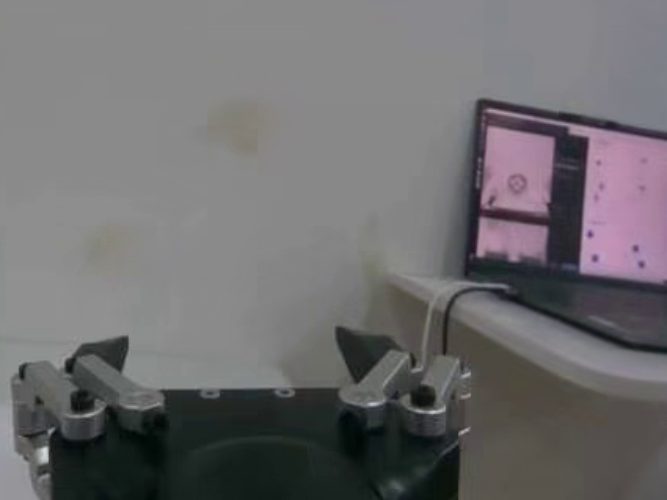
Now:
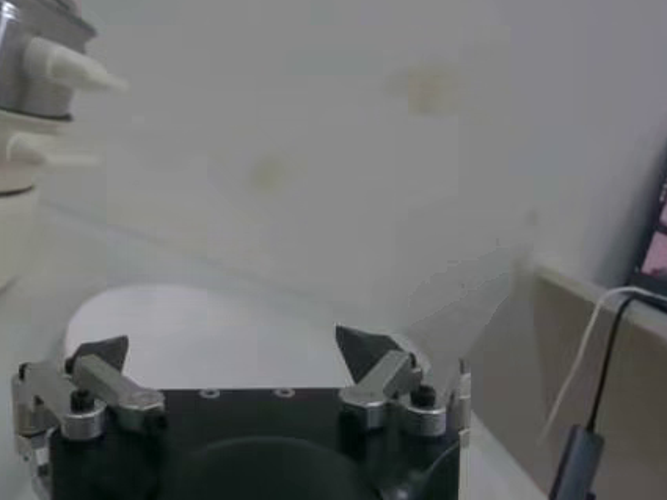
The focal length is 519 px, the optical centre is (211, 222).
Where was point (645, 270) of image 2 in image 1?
[479, 254]
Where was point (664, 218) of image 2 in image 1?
[484, 202]
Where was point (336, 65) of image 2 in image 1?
[147, 124]
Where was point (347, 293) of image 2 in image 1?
[214, 342]
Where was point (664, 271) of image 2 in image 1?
[495, 252]
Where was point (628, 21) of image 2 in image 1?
[407, 31]
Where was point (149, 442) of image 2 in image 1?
on the gripper
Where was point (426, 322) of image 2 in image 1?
[298, 350]
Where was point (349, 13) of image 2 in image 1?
[147, 72]
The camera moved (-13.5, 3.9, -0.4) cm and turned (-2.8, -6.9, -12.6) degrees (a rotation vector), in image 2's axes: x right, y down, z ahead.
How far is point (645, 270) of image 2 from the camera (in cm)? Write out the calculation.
Same point in image 1: (479, 254)
Lens distortion: too large to triangulate
Estimated depth: about 68.4 cm
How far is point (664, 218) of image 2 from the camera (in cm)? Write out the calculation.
Same point in image 1: (484, 202)
Lens distortion: too large to triangulate
Estimated depth: about 68.8 cm
